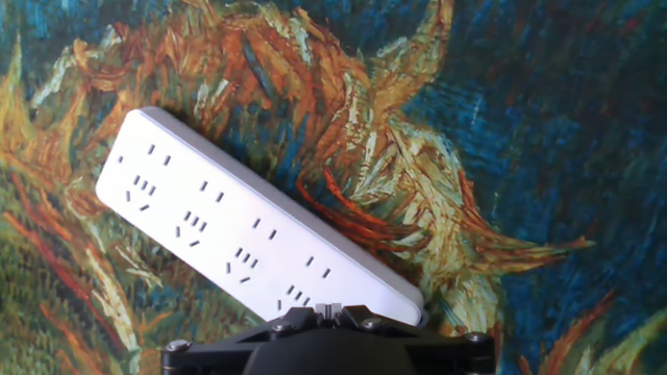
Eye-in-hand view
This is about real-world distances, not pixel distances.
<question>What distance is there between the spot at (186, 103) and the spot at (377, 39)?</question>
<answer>approx. 13.8cm</answer>
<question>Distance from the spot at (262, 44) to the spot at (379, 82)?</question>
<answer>approx. 8.0cm</answer>
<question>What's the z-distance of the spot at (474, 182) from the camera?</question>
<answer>approx. 28.7cm</answer>
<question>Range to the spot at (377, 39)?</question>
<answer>approx. 28.2cm</answer>
